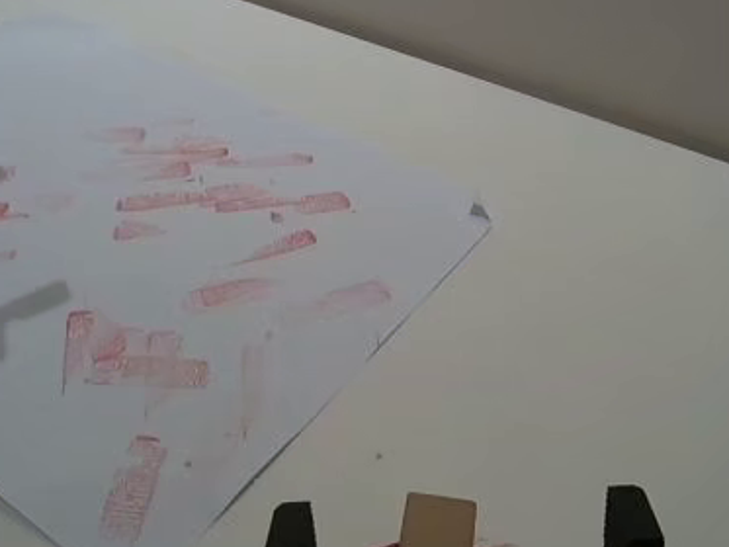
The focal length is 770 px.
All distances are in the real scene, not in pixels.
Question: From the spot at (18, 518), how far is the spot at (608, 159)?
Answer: 0.283 m

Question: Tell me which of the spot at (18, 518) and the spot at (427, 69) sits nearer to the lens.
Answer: the spot at (18, 518)

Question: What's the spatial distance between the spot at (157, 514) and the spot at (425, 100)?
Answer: 0.243 m

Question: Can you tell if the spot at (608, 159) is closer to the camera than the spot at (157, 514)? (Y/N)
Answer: N

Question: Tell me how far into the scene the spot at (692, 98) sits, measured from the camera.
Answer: 0.369 m

